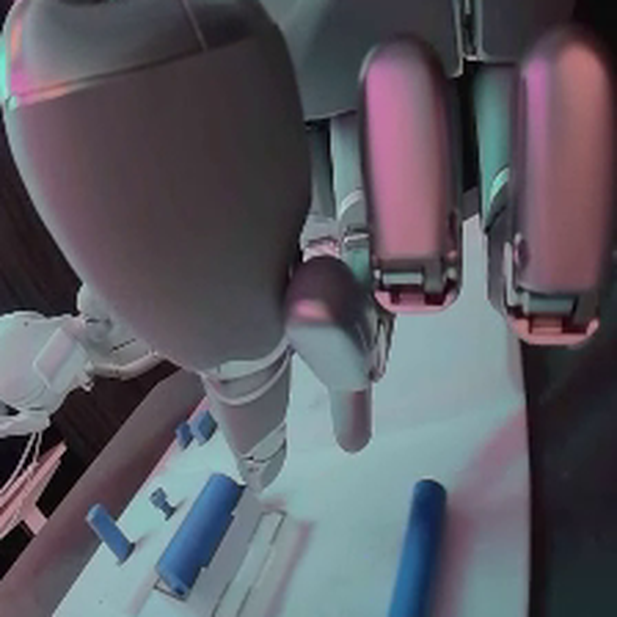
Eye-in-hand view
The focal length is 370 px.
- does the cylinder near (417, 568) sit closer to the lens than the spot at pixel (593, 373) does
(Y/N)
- Y
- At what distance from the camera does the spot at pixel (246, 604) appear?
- The camera sees the spot at pixel (246, 604) at a depth of 0.138 metres.
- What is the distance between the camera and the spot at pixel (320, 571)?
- In camera coordinates, the spot at pixel (320, 571) has a depth of 0.145 metres.
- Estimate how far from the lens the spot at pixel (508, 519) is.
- The depth at the spot at pixel (508, 519) is 0.111 metres.
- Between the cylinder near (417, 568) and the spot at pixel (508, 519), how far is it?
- Between the spot at pixel (508, 519) and the cylinder near (417, 568), the distance is 0.037 metres.
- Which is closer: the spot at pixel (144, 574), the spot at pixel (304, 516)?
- For the spot at pixel (144, 574) versus the spot at pixel (304, 516), closer to the camera is the spot at pixel (304, 516).
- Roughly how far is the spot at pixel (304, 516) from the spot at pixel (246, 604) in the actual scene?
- In the real scene, the spot at pixel (304, 516) and the spot at pixel (246, 604) are separated by 0.051 metres, point to point.
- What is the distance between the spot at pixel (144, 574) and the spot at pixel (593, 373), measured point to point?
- distance from the spot at pixel (144, 574) to the spot at pixel (593, 373) is roughly 0.288 metres
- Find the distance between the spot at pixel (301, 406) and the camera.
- The camera sees the spot at pixel (301, 406) at a depth of 0.275 metres.
